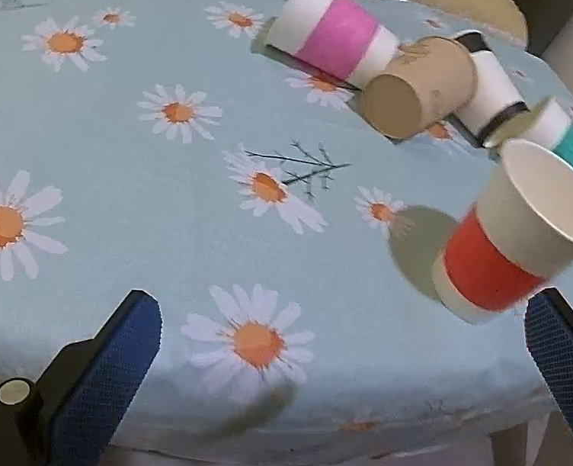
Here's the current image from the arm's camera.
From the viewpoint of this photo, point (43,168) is 223 mm away.
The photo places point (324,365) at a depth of 216 mm.
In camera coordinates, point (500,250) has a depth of 216 mm.
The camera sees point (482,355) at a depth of 248 mm.
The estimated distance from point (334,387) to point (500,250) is 105 mm.
